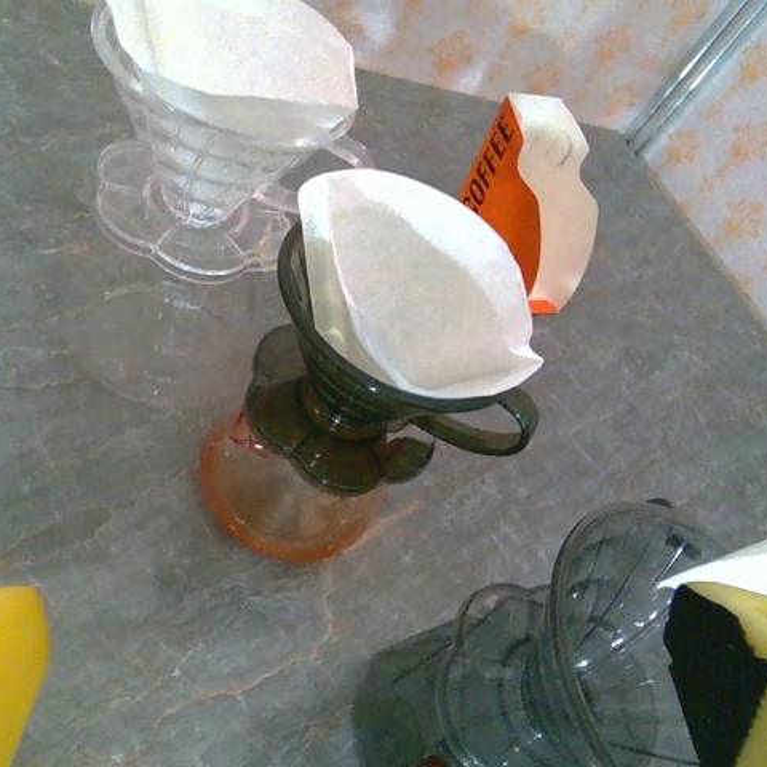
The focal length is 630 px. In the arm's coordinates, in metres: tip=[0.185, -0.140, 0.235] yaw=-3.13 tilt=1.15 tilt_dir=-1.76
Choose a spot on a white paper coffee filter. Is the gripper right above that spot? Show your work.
White paper coffee filter: at (416, 286)
Spot straight below the gripper: below the image
Error right in the image ≈ 0.057 m
Error up in the image ≈ 0.159 m
Image right, in the arm's axes = (cos(yaw), sin(yaw)) = (cos(-3.13), sin(-3.13)) = (-1.000, -0.012)
Image up, in the arm's axes = (-sin(yaw), cos(yaw)) = (0.012, -1.000)
Move = error right × image right + error up × image up = 0.057 × (-1.000, -0.012) + 0.159 × (0.012, -1.000) = (-0.055, -0.160) m
Target = tip + move = (0.185, -0.140) + (-0.055, -0.160) = (0.130, -0.300) m
Distance to move = √((-0.055)² + (-0.160)²) = 0.169 m
Lined up (within 0.02 m)? 0.169 ≥ 0.02, so no
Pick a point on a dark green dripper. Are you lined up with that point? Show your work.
Dark green dripper: at (320, 414)
Spot straight below the gripper: below the image
Error right in the image ≈ 0.041 m
Error up in the image ≈ 0.134 m
Image right, in the arm's axes = (cos(yaw), sin(yaw)) = (cos(-3.13), sin(-3.13)) = (-1.000, -0.012)
Image up, in the arm's axes = (-sin(yaw), cos(yaw)) = (0.012, -1.000)
Move = error right × image right + error up × image up = 0.041 × (-1.000, -0.012) + 0.134 × (0.012, -1.000) = (-0.039, -0.134) m
Target = tip + move = (0.185, -0.140) + (-0.039, -0.134) = (0.146, -0.274) m
Distance to move = √((-0.039)² + (-0.134)²) = 0.140 m
Lined up (within 0.02 m)? 0.140 ≥ 0.02, so no
